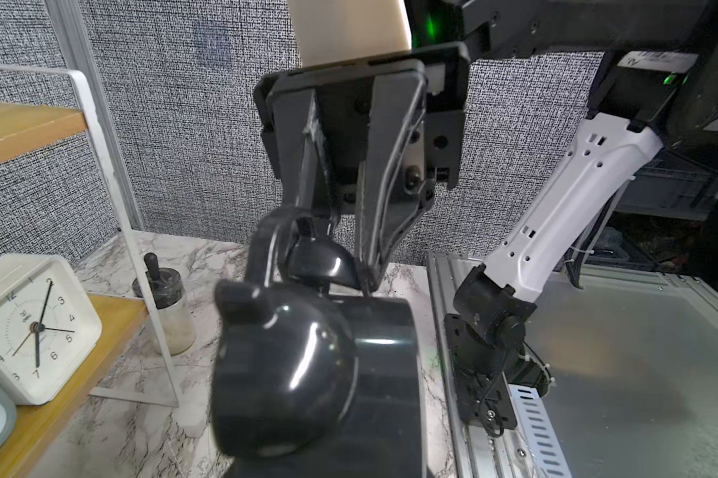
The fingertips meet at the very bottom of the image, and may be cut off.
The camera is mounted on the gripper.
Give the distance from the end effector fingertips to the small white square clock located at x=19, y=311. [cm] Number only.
25.3
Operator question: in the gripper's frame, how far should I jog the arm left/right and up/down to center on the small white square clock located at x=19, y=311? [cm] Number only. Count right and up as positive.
[-21.1, -3.5]
